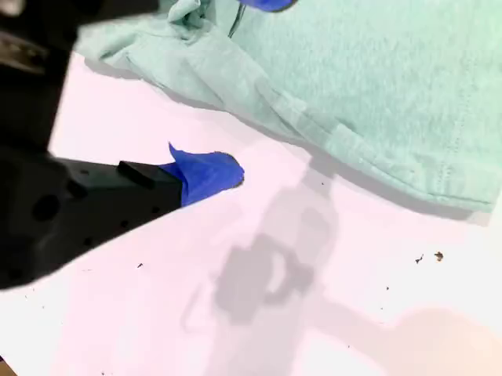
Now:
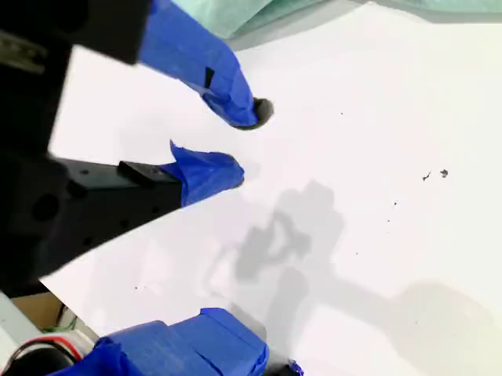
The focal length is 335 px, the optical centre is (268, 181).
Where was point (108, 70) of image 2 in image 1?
[94, 128]
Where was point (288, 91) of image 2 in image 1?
[275, 152]
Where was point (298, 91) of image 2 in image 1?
[285, 152]
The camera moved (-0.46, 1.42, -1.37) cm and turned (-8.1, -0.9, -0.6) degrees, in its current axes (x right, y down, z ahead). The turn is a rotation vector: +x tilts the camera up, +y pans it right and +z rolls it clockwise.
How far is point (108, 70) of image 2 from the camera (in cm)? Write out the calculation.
In image 1: (94, 128)
Lens distortion: too large to triangulate
Depth by eye ≈ 29.7 cm
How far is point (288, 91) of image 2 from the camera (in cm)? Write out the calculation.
In image 1: (275, 152)
Lens distortion: too large to triangulate
Depth by eye ≈ 20.6 cm
